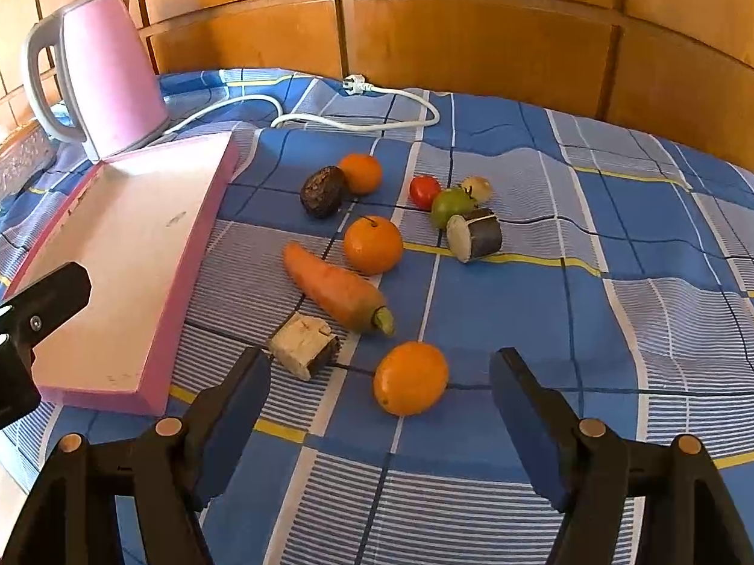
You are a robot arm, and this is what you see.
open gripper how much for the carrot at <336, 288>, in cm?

2.8 centimeters

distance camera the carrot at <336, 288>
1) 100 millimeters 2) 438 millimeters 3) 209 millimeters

3

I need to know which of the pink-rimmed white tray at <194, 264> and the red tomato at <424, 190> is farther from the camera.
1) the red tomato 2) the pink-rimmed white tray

1

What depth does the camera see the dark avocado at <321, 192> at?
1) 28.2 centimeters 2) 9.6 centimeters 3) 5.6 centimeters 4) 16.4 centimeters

1

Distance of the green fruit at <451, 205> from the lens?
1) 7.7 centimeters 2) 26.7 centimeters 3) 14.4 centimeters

2

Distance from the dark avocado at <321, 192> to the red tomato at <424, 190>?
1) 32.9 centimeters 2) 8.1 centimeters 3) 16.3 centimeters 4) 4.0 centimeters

2

